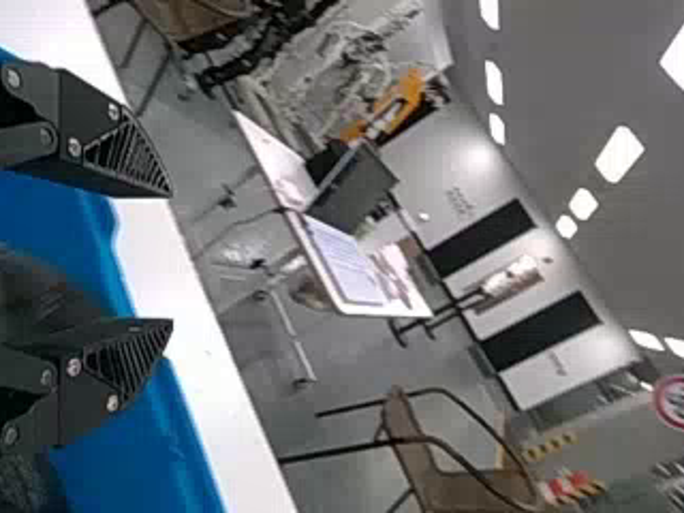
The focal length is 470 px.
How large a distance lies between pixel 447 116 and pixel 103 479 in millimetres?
8291

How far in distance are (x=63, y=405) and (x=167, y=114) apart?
2752 millimetres

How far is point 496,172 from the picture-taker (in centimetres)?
799.4

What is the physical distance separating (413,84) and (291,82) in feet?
5.714

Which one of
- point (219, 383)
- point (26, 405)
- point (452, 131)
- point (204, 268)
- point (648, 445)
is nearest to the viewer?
point (26, 405)

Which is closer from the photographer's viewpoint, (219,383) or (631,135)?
(219,383)

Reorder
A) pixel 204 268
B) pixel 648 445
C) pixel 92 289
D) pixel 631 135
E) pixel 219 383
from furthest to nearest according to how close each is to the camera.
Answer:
pixel 648 445
pixel 631 135
pixel 204 268
pixel 219 383
pixel 92 289

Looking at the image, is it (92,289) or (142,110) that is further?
(142,110)

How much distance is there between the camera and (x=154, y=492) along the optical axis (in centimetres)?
22.4

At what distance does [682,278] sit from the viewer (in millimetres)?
5000

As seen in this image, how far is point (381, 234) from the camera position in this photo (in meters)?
1.550

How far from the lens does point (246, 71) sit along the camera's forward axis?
10.729ft

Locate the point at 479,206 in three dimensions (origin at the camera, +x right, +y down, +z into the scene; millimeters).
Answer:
(2360, -865, 8092)

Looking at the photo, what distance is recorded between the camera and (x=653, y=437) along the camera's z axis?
21.502ft

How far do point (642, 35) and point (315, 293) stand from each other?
3234 mm

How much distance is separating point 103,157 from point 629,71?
4446 mm

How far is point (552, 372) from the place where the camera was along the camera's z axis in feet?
27.543

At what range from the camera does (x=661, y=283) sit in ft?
18.461

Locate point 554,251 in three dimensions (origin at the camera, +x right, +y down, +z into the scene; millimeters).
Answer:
(3628, -91, 8087)

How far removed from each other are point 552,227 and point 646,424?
10.601 ft

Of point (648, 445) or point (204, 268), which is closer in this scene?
point (204, 268)

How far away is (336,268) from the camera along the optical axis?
1138 millimetres

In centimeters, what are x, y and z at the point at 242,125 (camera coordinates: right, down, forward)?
(-25.7, -33.9, 118.3)
